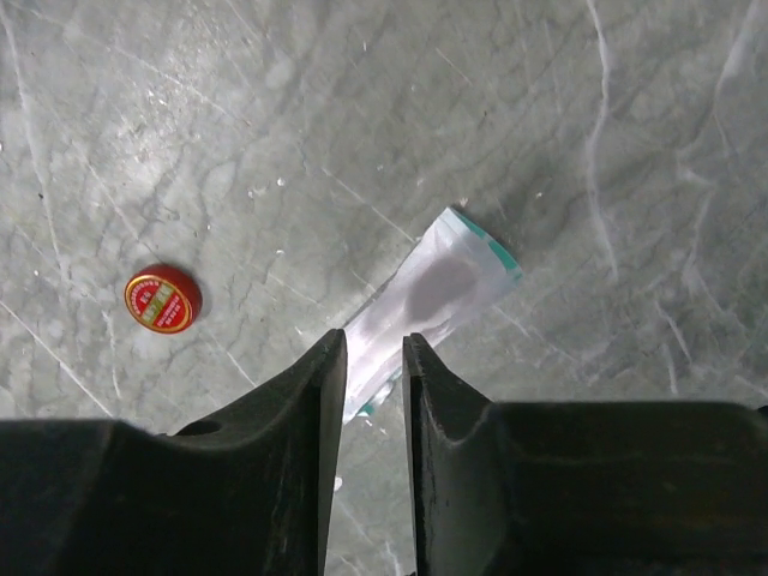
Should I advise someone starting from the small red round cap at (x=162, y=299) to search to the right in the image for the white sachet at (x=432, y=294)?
yes
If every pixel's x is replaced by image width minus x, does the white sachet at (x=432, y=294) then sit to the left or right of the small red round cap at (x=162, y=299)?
left
